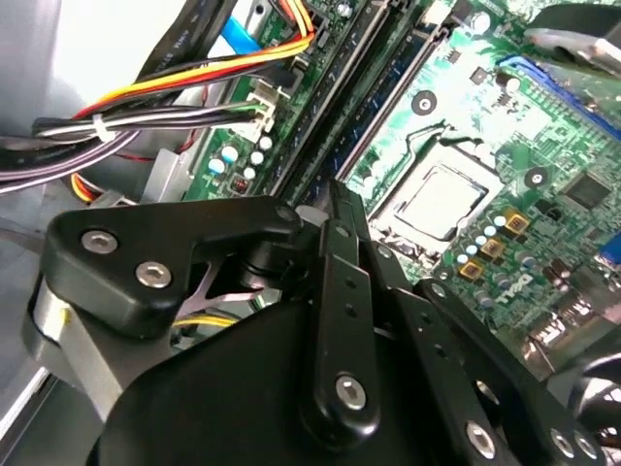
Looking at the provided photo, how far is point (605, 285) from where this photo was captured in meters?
0.231

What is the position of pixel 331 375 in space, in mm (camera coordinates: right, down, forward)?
(4, 24, 64)

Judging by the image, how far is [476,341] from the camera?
102 mm

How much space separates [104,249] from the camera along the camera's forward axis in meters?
0.073

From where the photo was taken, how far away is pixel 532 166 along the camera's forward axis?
0.644 feet

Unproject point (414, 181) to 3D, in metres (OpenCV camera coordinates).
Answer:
(0.054, -0.025, 0.197)

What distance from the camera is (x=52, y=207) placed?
0.567 ft

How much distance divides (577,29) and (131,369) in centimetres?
14.7

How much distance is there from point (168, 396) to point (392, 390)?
43mm

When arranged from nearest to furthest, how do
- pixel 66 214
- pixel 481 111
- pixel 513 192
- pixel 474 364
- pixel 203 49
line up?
pixel 66 214 → pixel 474 364 → pixel 203 49 → pixel 481 111 → pixel 513 192

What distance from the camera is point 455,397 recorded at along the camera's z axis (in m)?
0.072

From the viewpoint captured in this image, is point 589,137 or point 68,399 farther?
point 68,399

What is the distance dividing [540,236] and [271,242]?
0.598 ft

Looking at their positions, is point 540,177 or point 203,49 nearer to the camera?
point 203,49

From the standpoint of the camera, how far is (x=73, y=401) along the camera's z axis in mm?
217

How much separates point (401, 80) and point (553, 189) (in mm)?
108

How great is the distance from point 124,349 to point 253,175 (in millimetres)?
129

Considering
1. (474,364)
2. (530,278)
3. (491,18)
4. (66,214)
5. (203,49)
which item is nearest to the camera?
(66,214)

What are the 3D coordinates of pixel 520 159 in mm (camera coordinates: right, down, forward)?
(108, -36, 194)

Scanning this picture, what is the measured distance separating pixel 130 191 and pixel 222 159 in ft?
0.228

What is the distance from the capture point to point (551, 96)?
17.8 cm

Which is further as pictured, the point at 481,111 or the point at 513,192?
the point at 513,192

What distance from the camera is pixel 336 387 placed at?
0.062m
